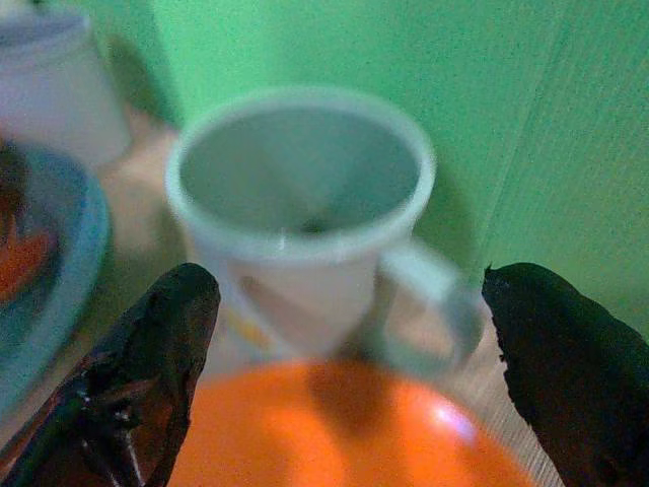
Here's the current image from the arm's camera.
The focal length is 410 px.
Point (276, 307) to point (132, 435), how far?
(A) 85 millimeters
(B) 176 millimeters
A

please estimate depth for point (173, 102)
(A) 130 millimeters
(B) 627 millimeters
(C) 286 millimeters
C

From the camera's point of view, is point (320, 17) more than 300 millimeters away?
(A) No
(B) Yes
A

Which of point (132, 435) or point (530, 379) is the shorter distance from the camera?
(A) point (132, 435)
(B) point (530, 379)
A

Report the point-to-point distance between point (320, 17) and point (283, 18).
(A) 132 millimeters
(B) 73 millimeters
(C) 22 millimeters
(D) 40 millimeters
C

